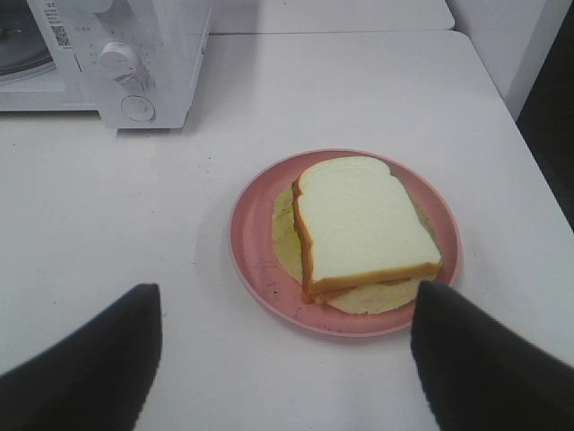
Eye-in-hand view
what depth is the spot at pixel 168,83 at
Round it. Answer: 48 cm.
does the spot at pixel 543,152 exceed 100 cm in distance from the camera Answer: No.
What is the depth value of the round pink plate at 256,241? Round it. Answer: 42 cm.
